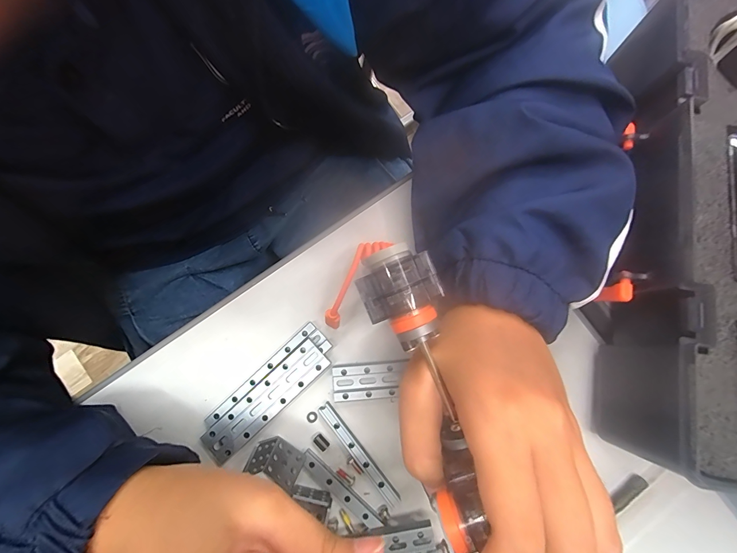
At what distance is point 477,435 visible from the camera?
0.134 m

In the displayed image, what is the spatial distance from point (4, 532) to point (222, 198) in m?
0.262

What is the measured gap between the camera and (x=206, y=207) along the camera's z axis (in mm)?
328

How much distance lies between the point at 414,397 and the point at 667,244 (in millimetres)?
168

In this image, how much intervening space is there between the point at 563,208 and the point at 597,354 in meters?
0.122

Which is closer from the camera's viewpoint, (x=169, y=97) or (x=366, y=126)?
(x=169, y=97)

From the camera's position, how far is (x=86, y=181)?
0.744ft

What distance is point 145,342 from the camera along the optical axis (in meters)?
0.394

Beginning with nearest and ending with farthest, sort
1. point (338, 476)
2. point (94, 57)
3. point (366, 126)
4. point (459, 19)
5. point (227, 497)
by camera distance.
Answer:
point (227, 497) < point (94, 57) < point (459, 19) < point (338, 476) < point (366, 126)

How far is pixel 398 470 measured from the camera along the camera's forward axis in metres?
0.236

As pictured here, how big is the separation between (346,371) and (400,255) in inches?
4.31

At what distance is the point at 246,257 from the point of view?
390mm

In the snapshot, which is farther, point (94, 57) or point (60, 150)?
point (60, 150)

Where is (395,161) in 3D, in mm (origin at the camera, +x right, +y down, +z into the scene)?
(36, -150, 450)

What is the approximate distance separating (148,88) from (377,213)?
0.161 metres

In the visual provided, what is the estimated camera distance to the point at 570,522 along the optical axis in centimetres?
11.8

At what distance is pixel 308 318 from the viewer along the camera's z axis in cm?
24.9

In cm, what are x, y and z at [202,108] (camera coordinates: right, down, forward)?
(-11.2, -11.3, 23.2)

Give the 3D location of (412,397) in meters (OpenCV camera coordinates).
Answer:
(0.022, 0.060, 0.169)

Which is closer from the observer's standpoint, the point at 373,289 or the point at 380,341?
the point at 373,289

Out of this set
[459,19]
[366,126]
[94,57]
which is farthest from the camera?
[366,126]

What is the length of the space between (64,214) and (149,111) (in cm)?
9.1

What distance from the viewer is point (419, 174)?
0.230 metres
